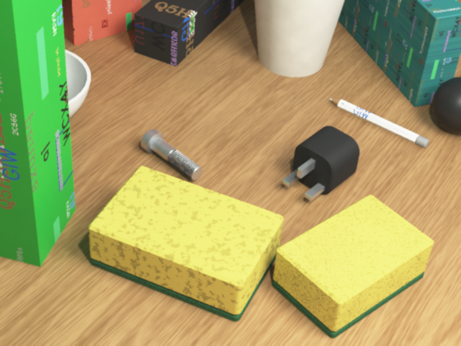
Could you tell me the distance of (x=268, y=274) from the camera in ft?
2.061

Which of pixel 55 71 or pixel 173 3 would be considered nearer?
pixel 55 71

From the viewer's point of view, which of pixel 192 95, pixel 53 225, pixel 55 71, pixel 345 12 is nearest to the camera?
pixel 55 71

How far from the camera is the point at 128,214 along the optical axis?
61.1cm

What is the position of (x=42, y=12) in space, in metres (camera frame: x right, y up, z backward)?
(-0.111, 0.094, -0.524)

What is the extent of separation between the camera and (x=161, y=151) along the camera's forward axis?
2.313ft

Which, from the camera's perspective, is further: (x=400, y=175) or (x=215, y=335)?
(x=400, y=175)

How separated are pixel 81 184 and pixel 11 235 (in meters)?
0.094

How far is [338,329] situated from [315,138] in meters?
0.165

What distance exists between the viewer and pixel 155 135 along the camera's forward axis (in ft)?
2.332

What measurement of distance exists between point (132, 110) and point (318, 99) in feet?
0.542

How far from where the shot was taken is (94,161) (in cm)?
70.9

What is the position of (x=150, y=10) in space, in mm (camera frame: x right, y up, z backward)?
(-73, 147, -808)

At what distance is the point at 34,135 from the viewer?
1.824ft

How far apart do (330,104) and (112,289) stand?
28.4 cm

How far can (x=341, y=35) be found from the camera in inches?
34.51

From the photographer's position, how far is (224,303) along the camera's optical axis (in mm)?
586
